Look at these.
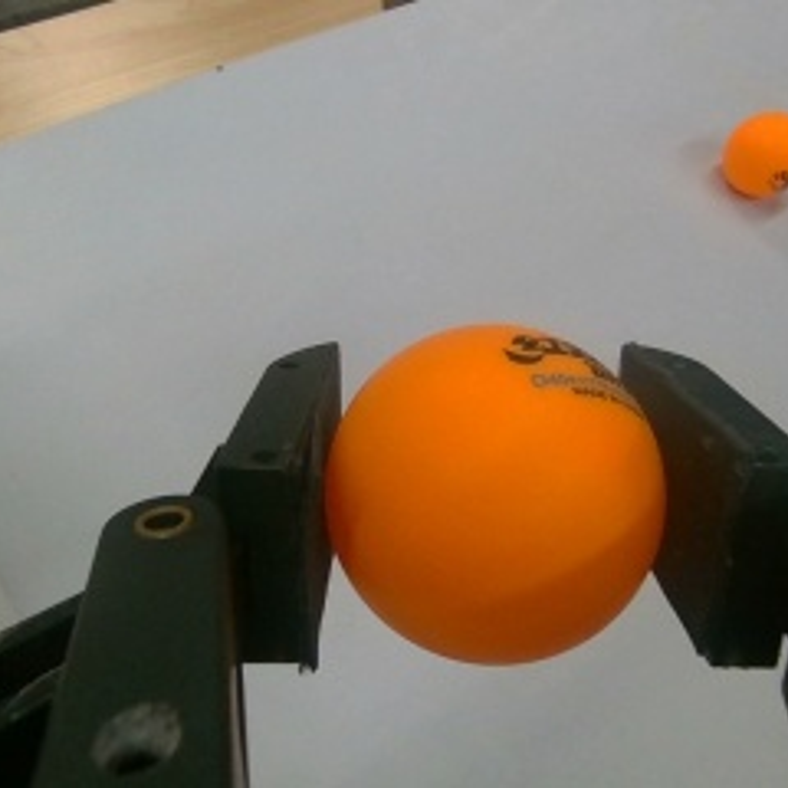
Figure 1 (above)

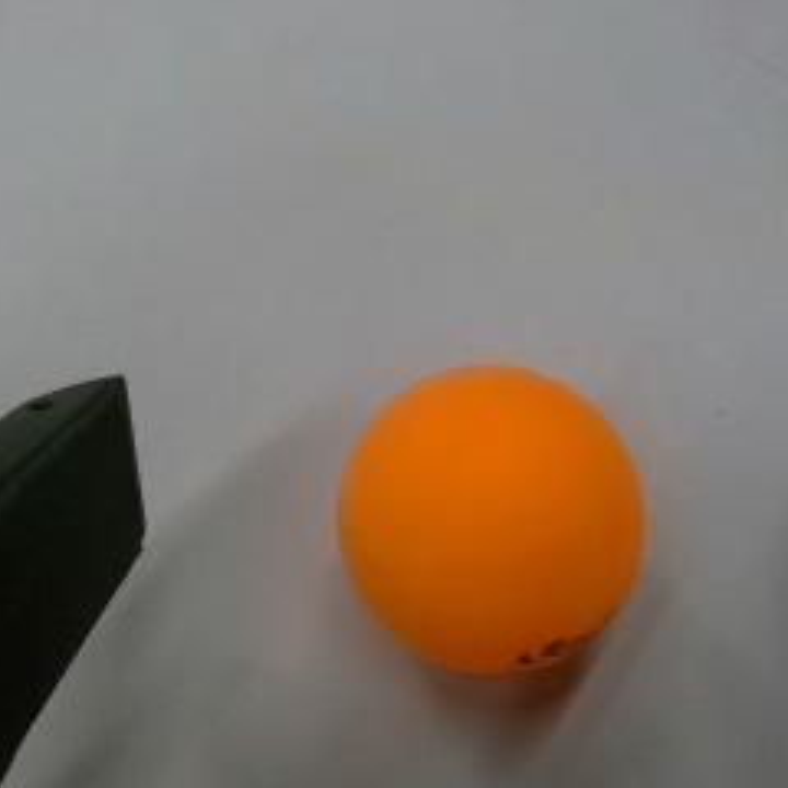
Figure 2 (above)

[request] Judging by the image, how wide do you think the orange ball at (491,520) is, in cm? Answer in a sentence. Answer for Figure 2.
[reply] A gripper closing on the orange ball at (491,520) needs an opening of about 3.8 centimeters.
